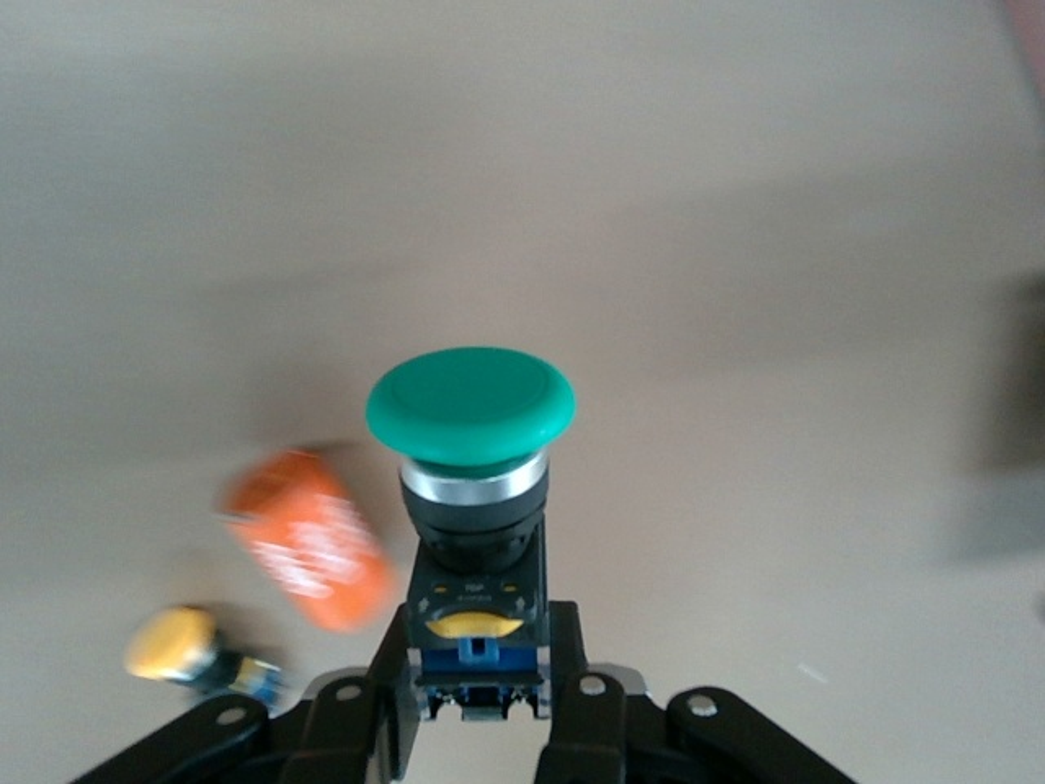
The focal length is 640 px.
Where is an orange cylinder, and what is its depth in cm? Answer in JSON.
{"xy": [288, 510], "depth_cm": 26.6}
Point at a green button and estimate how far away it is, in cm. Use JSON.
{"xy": [454, 407], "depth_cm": 10.9}
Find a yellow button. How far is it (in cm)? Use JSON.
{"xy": [172, 645], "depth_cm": 33.1}
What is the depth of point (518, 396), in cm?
11.2
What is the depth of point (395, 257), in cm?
24.9
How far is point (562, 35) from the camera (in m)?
0.21
